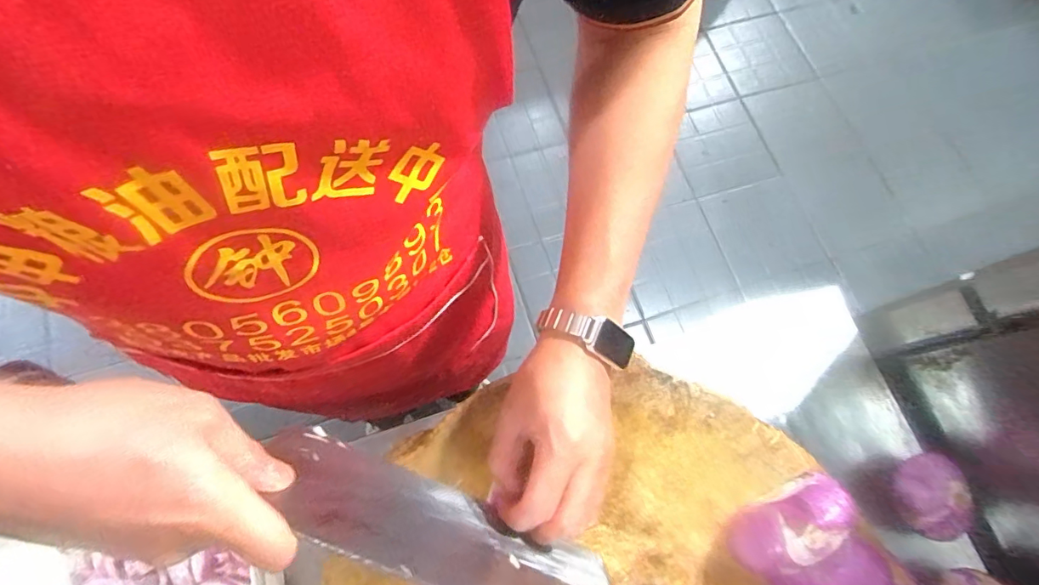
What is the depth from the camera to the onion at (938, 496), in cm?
51.0
